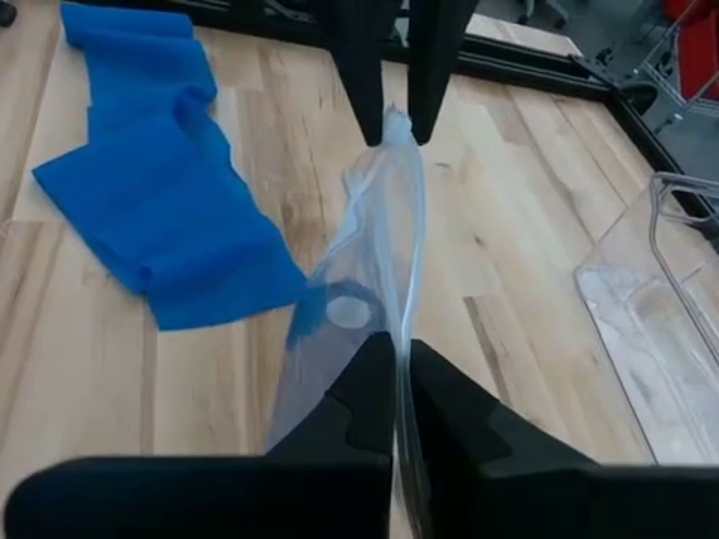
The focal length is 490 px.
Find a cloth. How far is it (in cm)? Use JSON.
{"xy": [149, 192], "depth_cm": 33.2}
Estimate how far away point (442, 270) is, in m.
0.39
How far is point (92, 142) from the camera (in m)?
0.33
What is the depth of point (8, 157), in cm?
32.6
